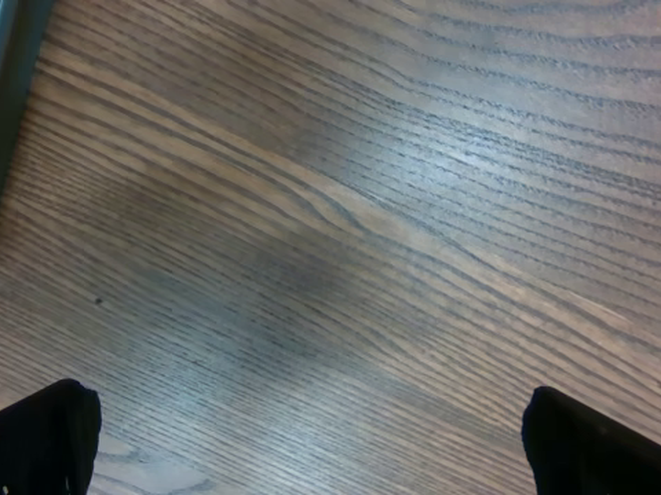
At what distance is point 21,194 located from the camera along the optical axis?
193 mm

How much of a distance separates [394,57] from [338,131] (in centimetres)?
3.8

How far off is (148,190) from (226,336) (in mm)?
76

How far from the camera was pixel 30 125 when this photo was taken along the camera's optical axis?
18.7cm

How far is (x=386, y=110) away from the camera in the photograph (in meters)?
0.190

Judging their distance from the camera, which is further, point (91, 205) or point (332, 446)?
point (332, 446)

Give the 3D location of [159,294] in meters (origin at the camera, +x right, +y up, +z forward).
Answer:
(-0.080, -0.022, 0.203)

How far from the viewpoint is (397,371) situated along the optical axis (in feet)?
0.700

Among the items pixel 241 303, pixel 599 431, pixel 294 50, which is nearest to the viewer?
pixel 599 431

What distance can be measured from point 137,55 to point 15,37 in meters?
0.045

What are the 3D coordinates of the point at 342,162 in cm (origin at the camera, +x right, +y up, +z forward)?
(0.5, 3.6, 19.4)

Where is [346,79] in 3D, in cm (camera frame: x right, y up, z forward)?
(0.6, 7.0, 18.7)

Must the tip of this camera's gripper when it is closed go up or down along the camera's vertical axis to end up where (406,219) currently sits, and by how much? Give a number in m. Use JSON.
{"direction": "up", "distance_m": 0.046}

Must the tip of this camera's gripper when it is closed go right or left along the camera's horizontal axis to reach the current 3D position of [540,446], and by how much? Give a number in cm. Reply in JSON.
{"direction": "right", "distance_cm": 4.8}

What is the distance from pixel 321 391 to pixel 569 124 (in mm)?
162

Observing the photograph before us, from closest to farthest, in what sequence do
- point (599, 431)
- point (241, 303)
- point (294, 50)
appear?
point (599, 431) → point (294, 50) → point (241, 303)

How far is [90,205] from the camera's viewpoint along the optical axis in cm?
19.5

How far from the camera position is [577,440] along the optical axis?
80 mm

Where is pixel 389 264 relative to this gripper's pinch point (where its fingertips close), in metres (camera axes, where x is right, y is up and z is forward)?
(0.032, 0.026, 0.108)

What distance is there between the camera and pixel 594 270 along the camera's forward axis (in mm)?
206

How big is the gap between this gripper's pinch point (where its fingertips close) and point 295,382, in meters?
0.123

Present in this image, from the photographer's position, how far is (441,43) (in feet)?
0.607

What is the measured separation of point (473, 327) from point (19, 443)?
18.2 cm

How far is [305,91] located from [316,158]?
0.028 metres

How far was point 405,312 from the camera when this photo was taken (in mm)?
208

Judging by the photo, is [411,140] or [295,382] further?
[295,382]

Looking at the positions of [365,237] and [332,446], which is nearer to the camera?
[365,237]
